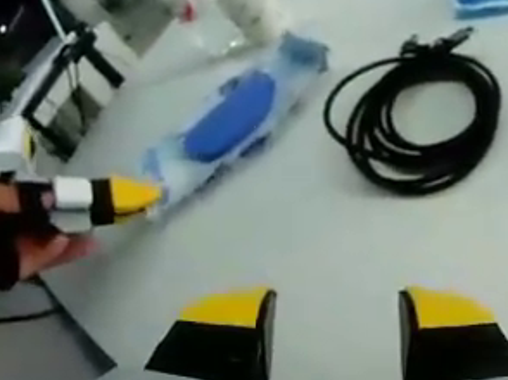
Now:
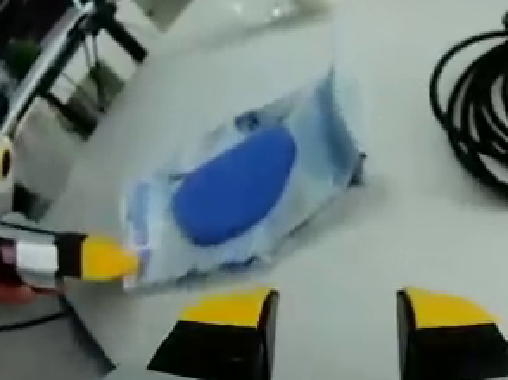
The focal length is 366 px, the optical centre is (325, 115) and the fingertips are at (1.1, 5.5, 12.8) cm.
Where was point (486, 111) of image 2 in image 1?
[376, 124]
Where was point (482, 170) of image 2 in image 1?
[370, 170]
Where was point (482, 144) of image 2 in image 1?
[373, 150]
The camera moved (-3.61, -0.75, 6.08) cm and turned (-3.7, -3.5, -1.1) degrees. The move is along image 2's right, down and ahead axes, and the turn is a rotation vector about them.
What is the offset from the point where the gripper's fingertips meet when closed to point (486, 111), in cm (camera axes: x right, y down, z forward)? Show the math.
Match in image 1: (376, 124)
Lens distortion: too large to triangulate
Depth ≈ 18.0 cm
Right of the camera ≈ 8.4 cm
Down from the camera ≈ -0.2 cm
Offset = (right, down, depth) - fingertips = (8.4, -0.2, 18.0) - (1.1, 5.5, 12.8) = (7.3, -5.7, 5.2) cm
If I closed now, would that point be between the fingertips? no
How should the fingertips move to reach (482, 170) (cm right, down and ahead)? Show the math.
Match in image 1: (370, 170)
Lens distortion: too large to triangulate
Depth ≈ 16.2 cm
Right of the camera ≈ 7.5 cm
Down from the camera ≈ 2.6 cm
Offset = (right, down, depth) - fingertips = (7.5, 2.6, 16.2) - (1.1, 5.5, 12.8) = (6.4, -2.9, 3.4) cm
If I closed now, would that point be between the fingertips? no
